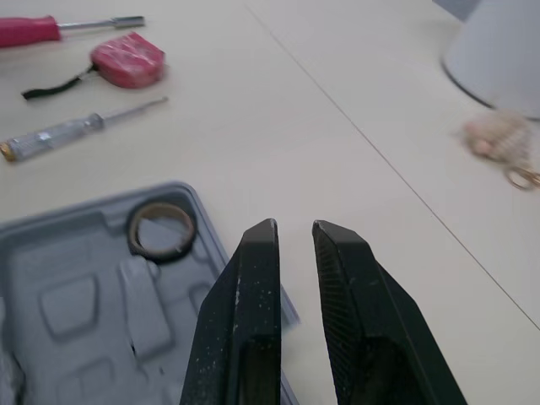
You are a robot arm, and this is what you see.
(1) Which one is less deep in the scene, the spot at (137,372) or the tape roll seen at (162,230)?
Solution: The spot at (137,372) is the nearer one.
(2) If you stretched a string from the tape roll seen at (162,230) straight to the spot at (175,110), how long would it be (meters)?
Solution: Straight line: 0.135 m.
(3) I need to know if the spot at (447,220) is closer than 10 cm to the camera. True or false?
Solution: false
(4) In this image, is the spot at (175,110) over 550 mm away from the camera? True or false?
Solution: false
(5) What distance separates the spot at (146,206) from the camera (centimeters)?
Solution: Roughly 21.8 cm.
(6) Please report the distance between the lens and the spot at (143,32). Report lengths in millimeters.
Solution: Maybe 361 mm.
